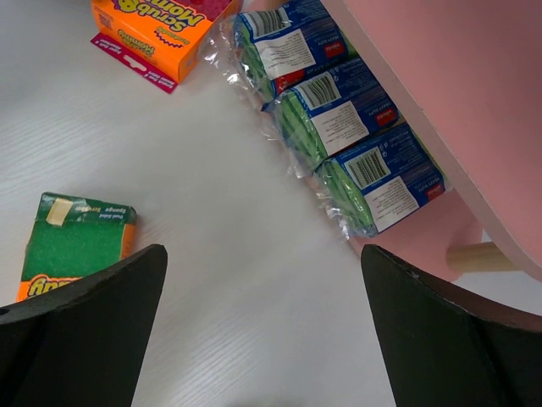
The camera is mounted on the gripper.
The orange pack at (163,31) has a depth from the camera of 33.1 centimetres.
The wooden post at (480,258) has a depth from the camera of 32.7 centimetres.
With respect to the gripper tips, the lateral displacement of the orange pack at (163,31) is 10.4 centimetres to the left.
